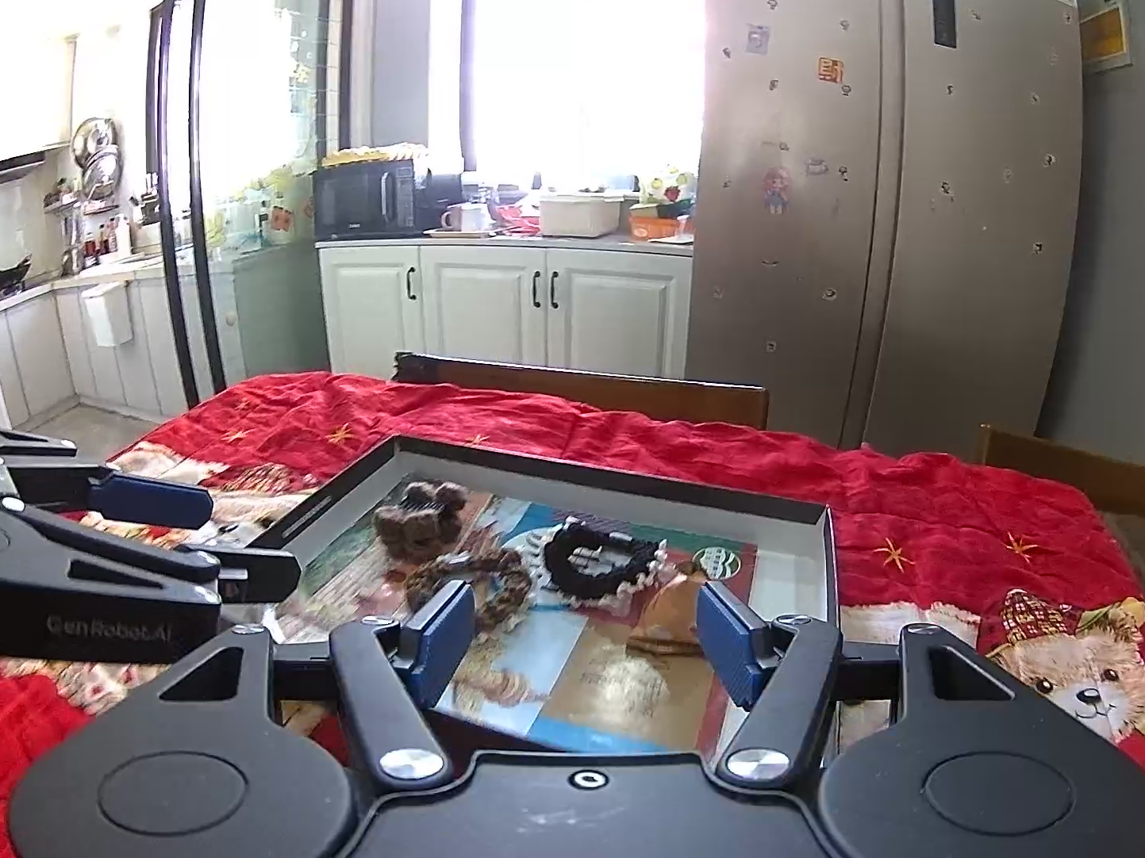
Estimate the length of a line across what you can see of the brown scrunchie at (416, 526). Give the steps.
True size ≈ 6.2 cm
Edges: (385, 548), (464, 489)
Size in pixels = √((464 - 385)² + (548 - 489)²) = 99 px
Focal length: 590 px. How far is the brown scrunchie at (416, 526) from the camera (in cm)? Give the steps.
Depth = focal length × true size / size in pixels = 590 × 6.2 / 99 = 36.9 cm
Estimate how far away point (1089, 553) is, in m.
0.336
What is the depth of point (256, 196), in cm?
171.4
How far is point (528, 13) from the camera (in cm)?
179.2
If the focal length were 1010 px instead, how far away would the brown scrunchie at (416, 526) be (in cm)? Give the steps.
Depth = focal length × true size / size in pixels = 1010 × 6.2 / 99 = 63.3 cm
